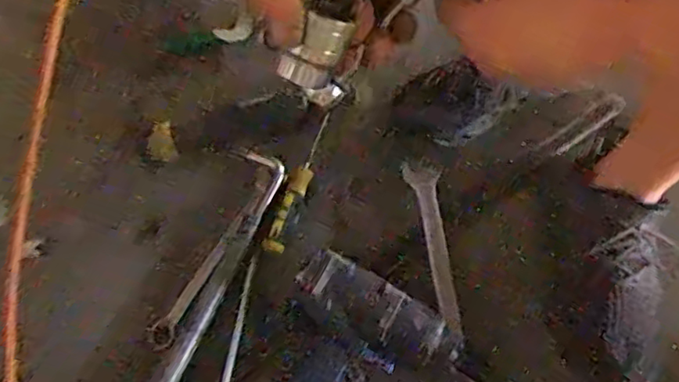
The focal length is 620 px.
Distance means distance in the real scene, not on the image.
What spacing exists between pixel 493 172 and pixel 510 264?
111 mm

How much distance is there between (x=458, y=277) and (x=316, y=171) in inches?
8.18

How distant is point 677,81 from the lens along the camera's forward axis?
669mm

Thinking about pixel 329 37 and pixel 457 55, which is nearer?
pixel 329 37

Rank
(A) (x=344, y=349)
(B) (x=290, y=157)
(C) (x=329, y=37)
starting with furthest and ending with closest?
(B) (x=290, y=157) > (A) (x=344, y=349) > (C) (x=329, y=37)

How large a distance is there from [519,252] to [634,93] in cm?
21.9

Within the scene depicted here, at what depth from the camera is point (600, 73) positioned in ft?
2.34

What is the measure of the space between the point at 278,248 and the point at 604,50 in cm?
44.1

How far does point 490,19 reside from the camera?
0.75 meters

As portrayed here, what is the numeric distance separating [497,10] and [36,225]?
59.0 centimetres

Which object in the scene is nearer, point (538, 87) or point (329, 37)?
point (329, 37)

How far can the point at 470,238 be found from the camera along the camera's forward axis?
72.3 centimetres

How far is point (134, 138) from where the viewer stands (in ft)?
2.47

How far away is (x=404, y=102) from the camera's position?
75.7 centimetres

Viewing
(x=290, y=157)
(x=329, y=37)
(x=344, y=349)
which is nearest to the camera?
(x=329, y=37)

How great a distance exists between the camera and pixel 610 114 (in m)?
0.70

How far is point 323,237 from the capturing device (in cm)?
73.3

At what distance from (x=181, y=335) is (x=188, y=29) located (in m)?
0.36

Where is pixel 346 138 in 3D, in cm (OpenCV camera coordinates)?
(0.9, -6.3, 75.5)

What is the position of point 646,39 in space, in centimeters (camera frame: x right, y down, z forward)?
(34.4, -16.9, 69.4)

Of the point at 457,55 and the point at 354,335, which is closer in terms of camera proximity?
the point at 354,335

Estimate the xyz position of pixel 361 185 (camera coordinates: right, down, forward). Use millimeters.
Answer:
(27, -7, 746)

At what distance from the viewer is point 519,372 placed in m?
0.66
